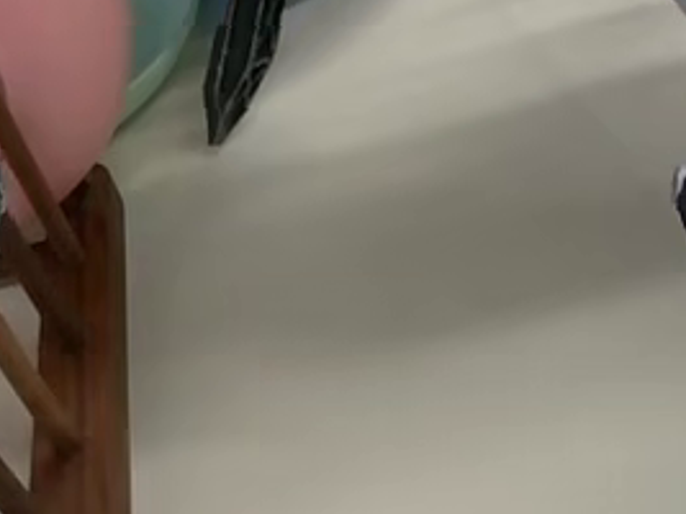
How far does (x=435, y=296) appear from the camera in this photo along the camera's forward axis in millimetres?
311

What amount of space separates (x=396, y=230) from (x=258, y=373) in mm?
68

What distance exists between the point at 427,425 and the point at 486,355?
0.090 feet

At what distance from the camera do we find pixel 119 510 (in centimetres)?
27.0

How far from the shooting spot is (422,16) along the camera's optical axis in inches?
16.29

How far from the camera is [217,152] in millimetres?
380

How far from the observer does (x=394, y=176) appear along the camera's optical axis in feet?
1.16

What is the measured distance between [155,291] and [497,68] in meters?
0.15

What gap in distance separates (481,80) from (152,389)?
0.17 metres

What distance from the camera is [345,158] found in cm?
36.4

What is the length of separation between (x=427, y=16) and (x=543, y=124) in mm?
84

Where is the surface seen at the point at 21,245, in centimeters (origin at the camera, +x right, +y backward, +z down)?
(-9.2, -28.5, -0.3)

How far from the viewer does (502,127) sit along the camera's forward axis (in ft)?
1.18

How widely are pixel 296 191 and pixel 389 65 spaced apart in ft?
0.24

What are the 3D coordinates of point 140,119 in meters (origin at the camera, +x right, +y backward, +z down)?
(-0.083, -0.402, -0.056)

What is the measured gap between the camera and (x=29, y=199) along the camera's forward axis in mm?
274

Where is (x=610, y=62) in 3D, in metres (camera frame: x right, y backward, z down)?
(0.098, -0.375, -0.072)

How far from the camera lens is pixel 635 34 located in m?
0.38

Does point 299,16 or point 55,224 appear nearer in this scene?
point 55,224
